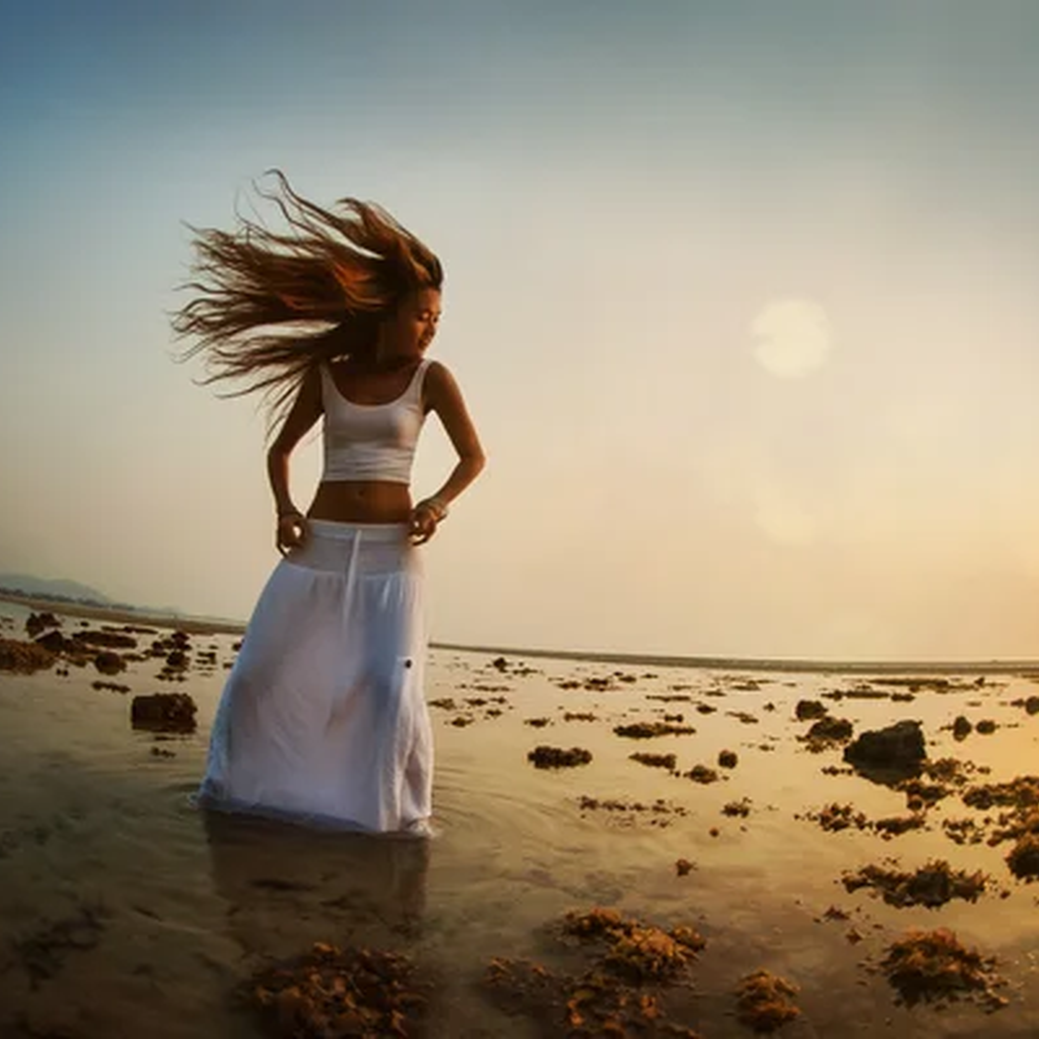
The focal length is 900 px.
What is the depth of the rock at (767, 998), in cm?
404.9
